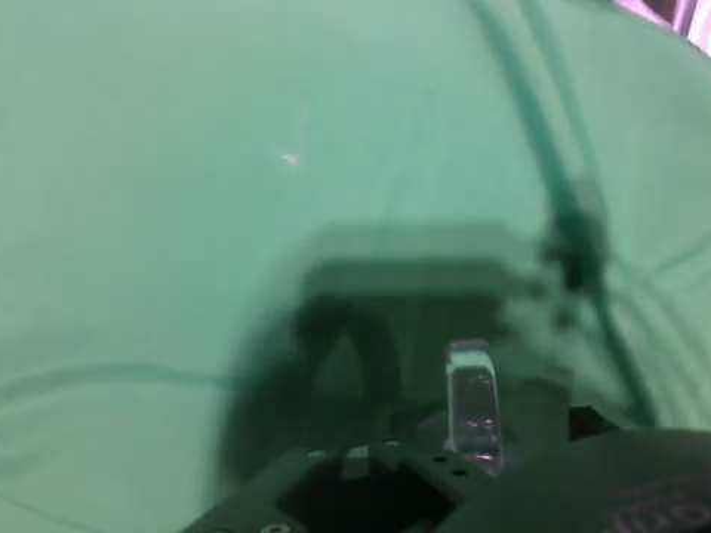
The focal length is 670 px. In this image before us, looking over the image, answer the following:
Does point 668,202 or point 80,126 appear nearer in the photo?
point 80,126

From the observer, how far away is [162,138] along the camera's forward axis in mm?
312

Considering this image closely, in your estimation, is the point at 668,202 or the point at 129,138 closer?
the point at 129,138

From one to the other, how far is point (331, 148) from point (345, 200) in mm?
25

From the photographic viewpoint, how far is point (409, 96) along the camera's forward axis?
0.319 meters

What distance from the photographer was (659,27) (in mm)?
323

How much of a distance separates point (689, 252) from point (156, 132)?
0.878 ft

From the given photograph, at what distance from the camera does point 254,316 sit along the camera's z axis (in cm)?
32.3

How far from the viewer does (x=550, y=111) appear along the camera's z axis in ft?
1.062

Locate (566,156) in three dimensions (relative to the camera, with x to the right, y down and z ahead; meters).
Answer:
(0.104, -0.054, 0.326)

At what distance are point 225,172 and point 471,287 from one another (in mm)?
131

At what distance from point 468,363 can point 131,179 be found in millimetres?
177

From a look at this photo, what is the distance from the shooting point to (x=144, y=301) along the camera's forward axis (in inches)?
12.53

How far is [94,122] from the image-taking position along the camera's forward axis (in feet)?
1.015

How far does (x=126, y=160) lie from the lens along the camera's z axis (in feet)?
1.024

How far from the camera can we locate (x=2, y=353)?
1.034 feet

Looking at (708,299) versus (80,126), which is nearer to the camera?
(80,126)

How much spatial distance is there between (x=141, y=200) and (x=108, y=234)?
22 millimetres

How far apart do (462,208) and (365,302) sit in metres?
0.067

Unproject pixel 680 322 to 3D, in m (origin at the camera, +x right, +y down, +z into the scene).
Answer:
(0.167, 0.028, 0.339)

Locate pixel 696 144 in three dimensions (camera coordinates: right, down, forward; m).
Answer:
(0.170, -0.061, 0.330)
